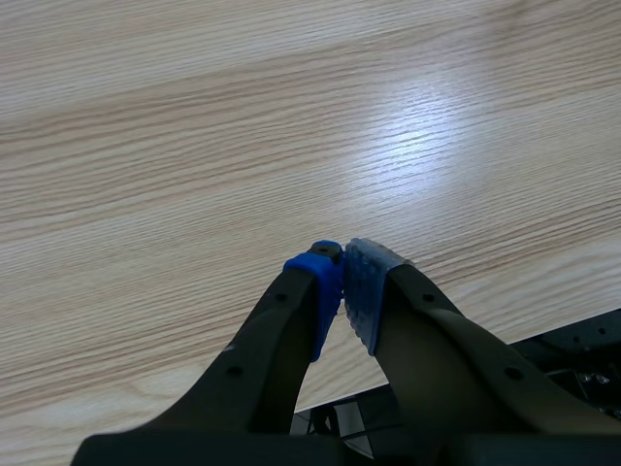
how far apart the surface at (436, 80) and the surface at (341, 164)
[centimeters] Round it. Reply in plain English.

Measured point to point, the surface at (436, 80) and the surface at (341, 164) are 8 cm apart.

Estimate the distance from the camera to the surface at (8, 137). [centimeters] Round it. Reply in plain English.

The surface at (8, 137) appears at a camera distance of 22 cm.

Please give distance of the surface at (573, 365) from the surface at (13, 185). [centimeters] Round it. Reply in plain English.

The 3D distance between the surface at (573, 365) and the surface at (13, 185) comes to 48 cm.

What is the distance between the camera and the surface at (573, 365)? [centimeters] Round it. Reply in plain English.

In camera coordinates, the surface at (573, 365) has a depth of 37 cm.

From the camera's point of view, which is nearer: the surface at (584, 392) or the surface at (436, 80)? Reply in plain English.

Between the surface at (436, 80) and the surface at (584, 392), the nearer to the camera turns out to be the surface at (436, 80).

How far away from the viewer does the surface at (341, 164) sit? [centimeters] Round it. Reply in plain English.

In camera coordinates, the surface at (341, 164) has a depth of 22 cm.

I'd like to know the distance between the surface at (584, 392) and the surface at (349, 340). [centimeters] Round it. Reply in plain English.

The straight-line distance between the surface at (584, 392) and the surface at (349, 340) is 31 cm.

